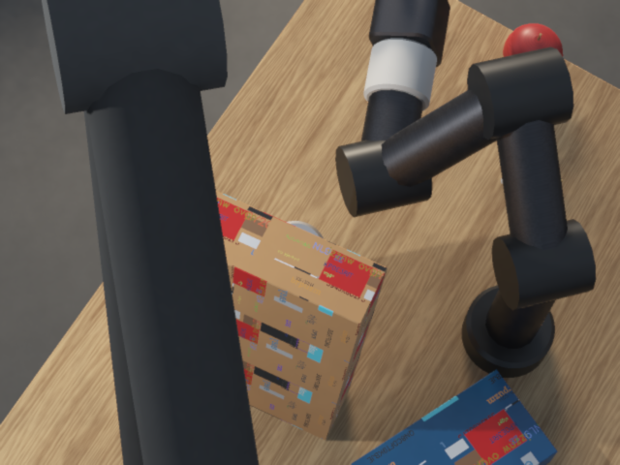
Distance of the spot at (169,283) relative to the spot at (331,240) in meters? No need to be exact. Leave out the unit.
0.8
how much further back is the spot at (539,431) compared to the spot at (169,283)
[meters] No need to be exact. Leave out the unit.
0.7
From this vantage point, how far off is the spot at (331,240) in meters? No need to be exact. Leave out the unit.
1.6
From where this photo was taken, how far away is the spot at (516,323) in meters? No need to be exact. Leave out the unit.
1.5
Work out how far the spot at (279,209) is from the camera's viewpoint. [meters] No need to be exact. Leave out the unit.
1.6
